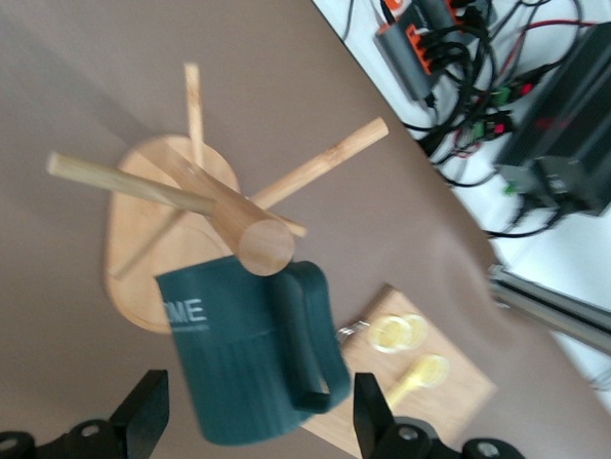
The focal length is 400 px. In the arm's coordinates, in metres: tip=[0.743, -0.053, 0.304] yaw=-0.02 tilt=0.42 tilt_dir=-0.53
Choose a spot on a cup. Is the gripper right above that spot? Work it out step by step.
Cup: pixel (237, 359)
Where the gripper would land: (238, 358)
Offset right in the picture ≈ 0.000 m
Offset up in the picture ≈ -0.001 m
Picture right, in the arm's axes = (cos(yaw), sin(yaw)) = (cos(-0.02), sin(-0.02)) = (1.000, -0.020)
Picture up, in the arm's axes = (-sin(yaw), cos(yaw)) = (0.020, 1.000)
Move = offset right × picture right + offset up × picture up = 0.000 × (1.000, -0.020) + (-0.001) × (0.020, 1.000) = (0.000, -0.001) m
Goal = tip + move = (0.743, -0.053) + (0.000, -0.001) = (0.743, -0.054) m
Length of the move = √(0.000² + (-0.001)²) = 0.001 m
Lined up (within 0.02 m)? 0.001 < 0.02, so yes
